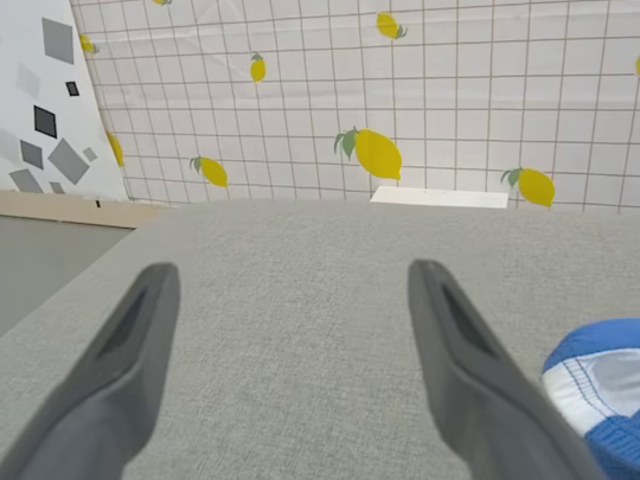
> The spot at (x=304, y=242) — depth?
46.1 cm
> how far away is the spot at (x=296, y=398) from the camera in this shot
30.7 cm
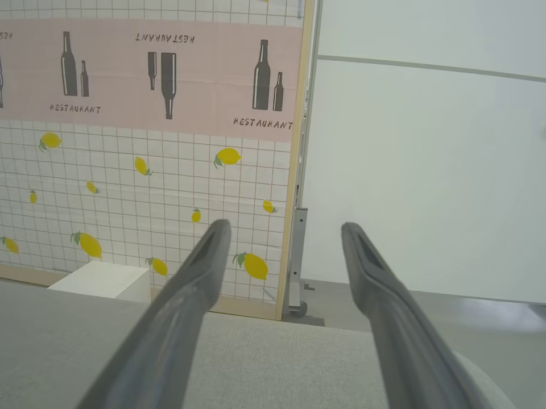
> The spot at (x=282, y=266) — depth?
92.7 cm
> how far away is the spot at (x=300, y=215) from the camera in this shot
101.8 cm
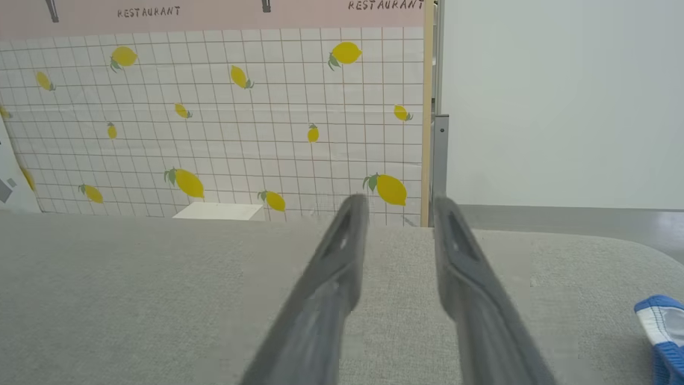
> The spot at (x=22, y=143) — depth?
121.5 cm
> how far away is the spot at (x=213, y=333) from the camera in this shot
33.7 cm
